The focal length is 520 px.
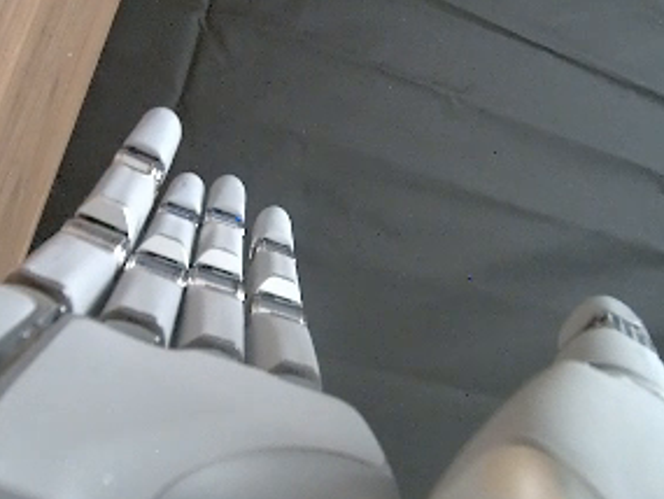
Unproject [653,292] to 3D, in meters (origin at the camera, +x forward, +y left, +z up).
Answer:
(0.679, -0.387, -0.047)

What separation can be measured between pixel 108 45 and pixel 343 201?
0.280 metres

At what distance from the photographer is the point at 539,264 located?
63.1cm

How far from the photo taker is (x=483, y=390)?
62.2 centimetres

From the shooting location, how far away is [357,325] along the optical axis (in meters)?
0.574

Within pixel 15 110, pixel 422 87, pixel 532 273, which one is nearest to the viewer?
pixel 15 110

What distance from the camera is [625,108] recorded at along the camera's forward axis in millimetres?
651

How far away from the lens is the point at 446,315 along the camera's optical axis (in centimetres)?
60.2

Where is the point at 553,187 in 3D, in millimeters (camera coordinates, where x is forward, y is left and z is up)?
(630, -253, 68)

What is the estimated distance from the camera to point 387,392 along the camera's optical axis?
0.589m

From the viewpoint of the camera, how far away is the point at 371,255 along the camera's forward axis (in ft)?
1.879

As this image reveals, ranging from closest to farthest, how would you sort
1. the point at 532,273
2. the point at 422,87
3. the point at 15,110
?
the point at 15,110 < the point at 422,87 < the point at 532,273

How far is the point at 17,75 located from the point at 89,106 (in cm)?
17.0

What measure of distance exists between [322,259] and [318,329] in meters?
0.070

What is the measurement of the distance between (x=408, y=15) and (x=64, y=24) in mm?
359

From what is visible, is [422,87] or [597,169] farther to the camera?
[597,169]

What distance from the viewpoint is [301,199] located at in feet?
1.797

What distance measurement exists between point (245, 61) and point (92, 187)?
0.640 ft

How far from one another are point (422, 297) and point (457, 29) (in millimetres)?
279

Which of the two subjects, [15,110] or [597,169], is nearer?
[15,110]

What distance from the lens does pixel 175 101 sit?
0.505 m

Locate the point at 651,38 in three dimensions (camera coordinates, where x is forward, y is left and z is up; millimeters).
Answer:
(656, -379, 236)
